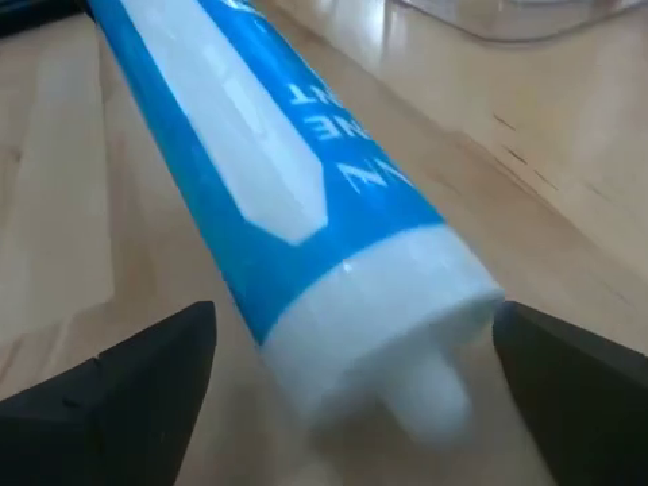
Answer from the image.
Q1. lateral offset of the label from the gripper fingers?
A1. 0.5 cm left, roughly.

Q2. In this wrist-cam shot, should you move up or down to point straight at the label?
A2. That's a move up.

